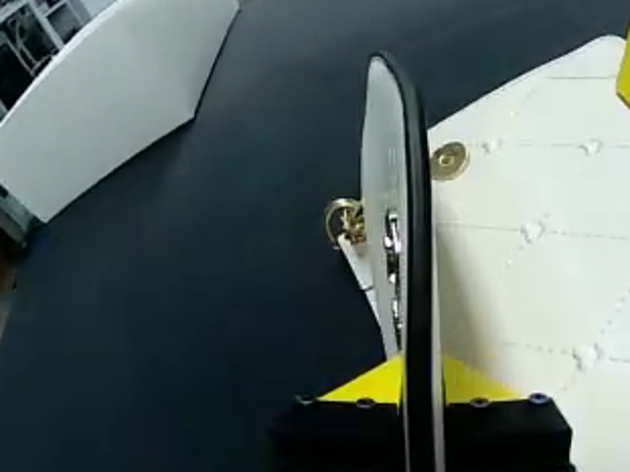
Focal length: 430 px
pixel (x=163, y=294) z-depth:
0.293m
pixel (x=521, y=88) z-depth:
0.166m
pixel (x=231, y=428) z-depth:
0.202m
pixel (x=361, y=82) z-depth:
0.333m
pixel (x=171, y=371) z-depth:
0.246m
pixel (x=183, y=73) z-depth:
0.455m
